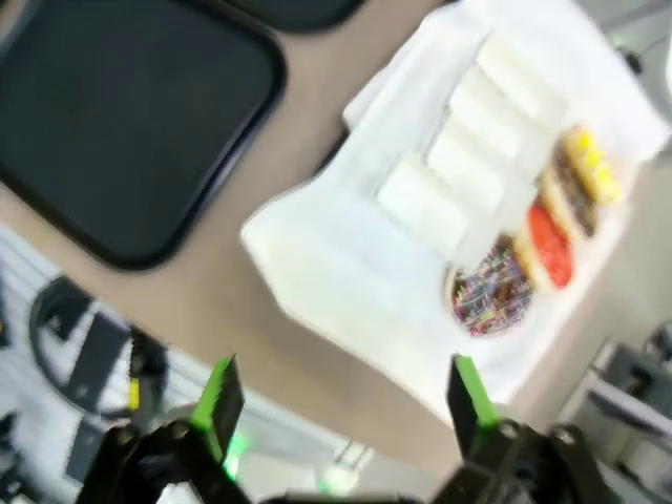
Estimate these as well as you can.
1. I want the one farther from the camera, pixel (233, 407) or pixel (112, 296).
Pixel (112, 296)
2. Give me the range from the camera to pixel (531, 253).
287 millimeters
3. Compute the depth of pixel (401, 407) in camera coordinates.
325 millimeters
4. Estimate, in the real 3D scene, the distance from pixel (401, 407) to pixel (219, 176).
247 millimeters
5. Tell me the distance between pixel (331, 95) and pixel (233, 407).
225 millimeters
6. Find the depth of pixel (219, 176).
260 millimeters
7. the depth at pixel (331, 95)?
261 millimeters
